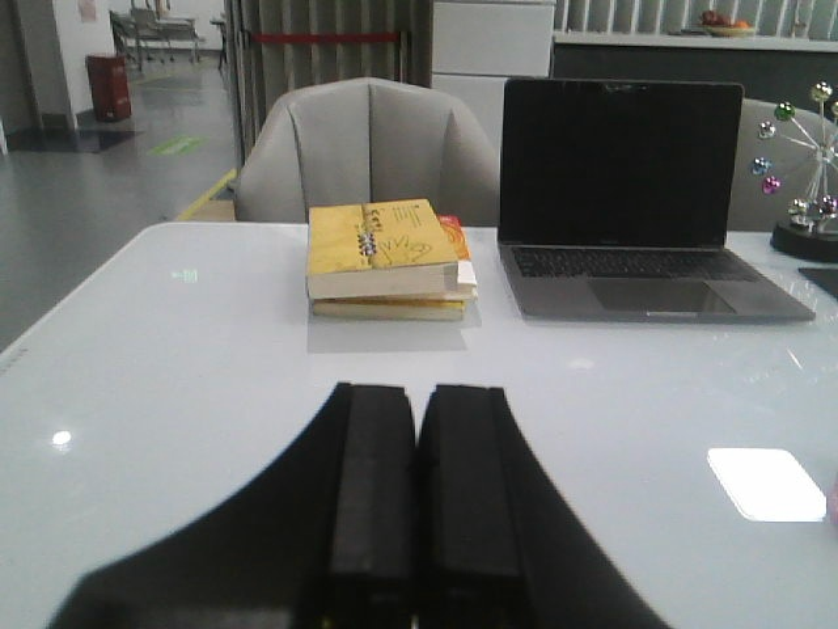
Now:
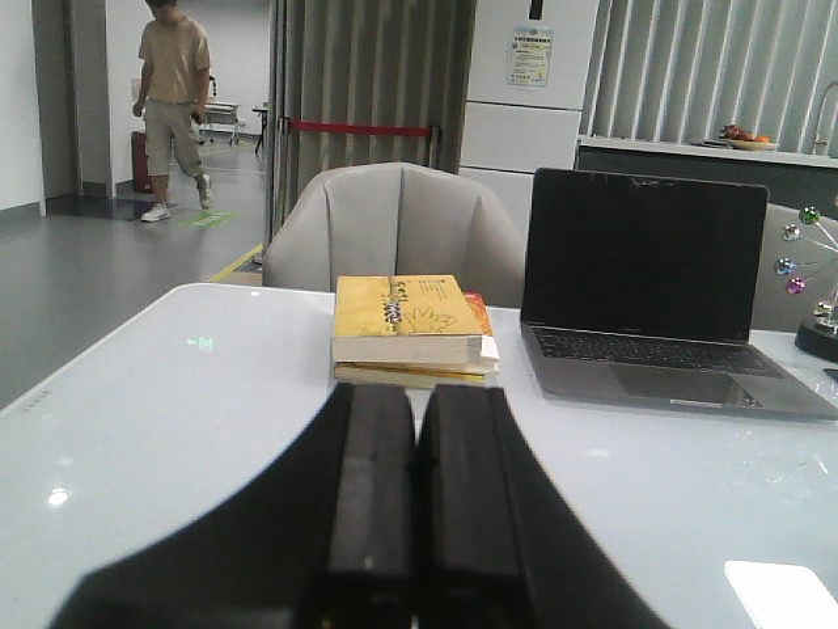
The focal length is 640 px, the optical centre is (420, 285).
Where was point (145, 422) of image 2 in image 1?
[127, 374]
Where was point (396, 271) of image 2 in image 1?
[371, 194]
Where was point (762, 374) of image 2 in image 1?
[738, 278]
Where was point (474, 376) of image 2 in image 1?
[453, 303]
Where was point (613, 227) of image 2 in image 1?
[588, 138]
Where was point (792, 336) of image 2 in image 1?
[768, 236]
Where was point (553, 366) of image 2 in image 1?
[531, 286]
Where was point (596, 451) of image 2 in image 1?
[575, 369]
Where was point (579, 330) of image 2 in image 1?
[557, 246]
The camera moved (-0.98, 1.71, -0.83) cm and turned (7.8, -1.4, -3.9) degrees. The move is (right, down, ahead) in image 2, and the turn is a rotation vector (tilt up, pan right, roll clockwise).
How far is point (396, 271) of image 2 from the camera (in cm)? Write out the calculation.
Same point in image 1: (371, 194)
Lens distortion: small
With the camera's turn undone = (371, 194) rotated by (-7.8, 1.4, 3.9) degrees = (390, 279)
Disparity in y = 279 - 271 = 8 px, too small to triangulate
Estimated depth ≈ 123.6 cm
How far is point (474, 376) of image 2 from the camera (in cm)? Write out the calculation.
Same point in image 1: (453, 303)
Lens distortion: small
With the camera's turn undone = (453, 303) rotated by (-7.8, 1.4, 3.9) degrees = (465, 394)
Disparity in y = 394 - 376 = 18 px
Pixels from centre = 394 - 285 = 109 px
Depth = (focal length · move down - pixels from centre · move ahead) / disparity = (640 · 1.71 - 109 · (-0.83)) / 18 = (1094.4 - (-90.47)) / 18 = 1184.87 / 18 = 65.8 cm
